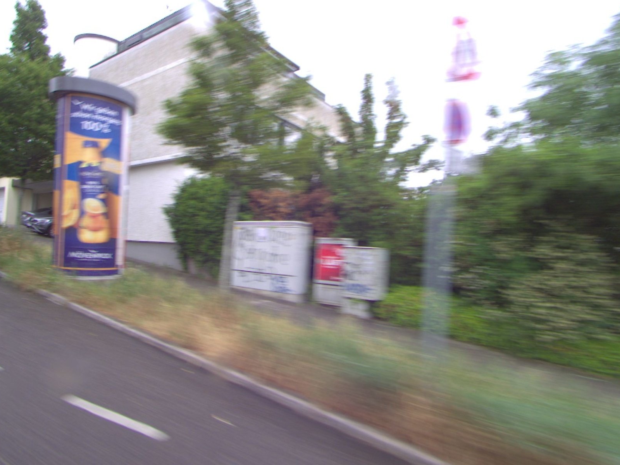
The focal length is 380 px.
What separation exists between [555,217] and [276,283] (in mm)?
5700

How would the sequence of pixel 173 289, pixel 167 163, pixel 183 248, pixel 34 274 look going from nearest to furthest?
pixel 173 289
pixel 34 274
pixel 183 248
pixel 167 163

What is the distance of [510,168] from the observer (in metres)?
6.61

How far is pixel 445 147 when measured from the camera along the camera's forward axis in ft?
10.9

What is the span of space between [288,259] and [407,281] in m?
2.65

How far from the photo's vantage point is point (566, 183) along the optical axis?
594 cm

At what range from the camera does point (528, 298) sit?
253 inches

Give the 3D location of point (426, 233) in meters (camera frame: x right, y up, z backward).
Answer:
(2.61, -0.04, -8.69)

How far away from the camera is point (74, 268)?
738cm

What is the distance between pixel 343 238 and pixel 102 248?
5.05 m

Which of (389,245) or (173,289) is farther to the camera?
(389,245)

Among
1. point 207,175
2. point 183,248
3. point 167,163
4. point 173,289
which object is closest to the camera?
point 207,175

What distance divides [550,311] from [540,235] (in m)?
1.64

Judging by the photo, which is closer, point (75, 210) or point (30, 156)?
point (75, 210)

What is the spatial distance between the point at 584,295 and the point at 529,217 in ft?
5.53

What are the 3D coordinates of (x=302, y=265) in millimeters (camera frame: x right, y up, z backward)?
(-178, -734, -8775)

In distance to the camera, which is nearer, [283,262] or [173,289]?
[173,289]

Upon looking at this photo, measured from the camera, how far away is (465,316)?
22.6 feet

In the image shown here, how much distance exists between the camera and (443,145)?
328 centimetres

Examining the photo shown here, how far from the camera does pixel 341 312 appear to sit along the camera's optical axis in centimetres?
800

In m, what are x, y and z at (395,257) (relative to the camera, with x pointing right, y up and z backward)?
(1.86, -0.54, -8.41)

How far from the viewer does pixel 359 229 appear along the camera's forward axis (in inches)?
358

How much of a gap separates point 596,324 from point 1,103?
1323 cm
